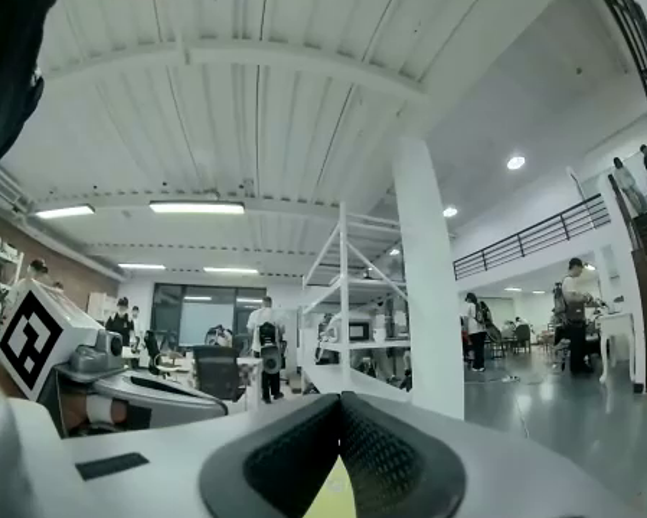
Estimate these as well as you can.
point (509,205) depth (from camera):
17.9 feet
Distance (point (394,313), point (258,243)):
15.3 feet
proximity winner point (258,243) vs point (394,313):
point (258,243)
